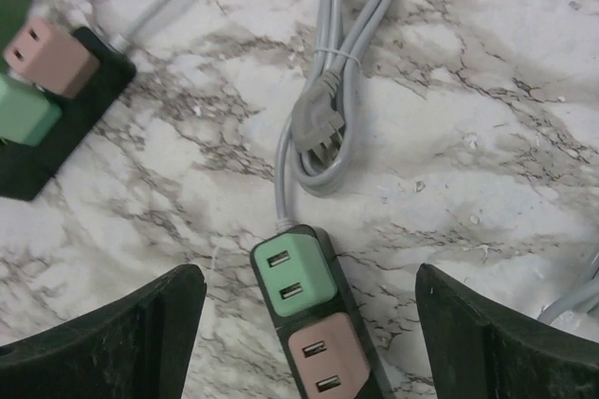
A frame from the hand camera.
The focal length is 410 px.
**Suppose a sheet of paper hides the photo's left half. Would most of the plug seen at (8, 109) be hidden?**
yes

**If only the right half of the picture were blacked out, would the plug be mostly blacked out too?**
no

